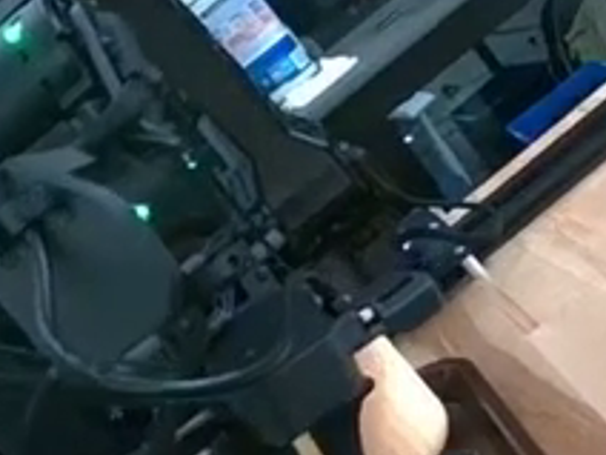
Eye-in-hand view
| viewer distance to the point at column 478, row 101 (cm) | 406 |
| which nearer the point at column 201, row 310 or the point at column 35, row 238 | point at column 35, row 238 |
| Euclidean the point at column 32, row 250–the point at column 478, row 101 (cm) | 384 |
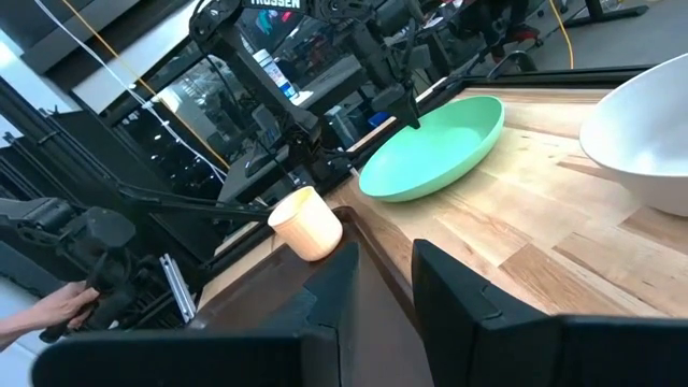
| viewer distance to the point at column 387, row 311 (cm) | 37 |
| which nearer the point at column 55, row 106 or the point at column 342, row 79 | point at column 342, row 79 |
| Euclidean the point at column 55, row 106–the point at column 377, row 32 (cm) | 329 |
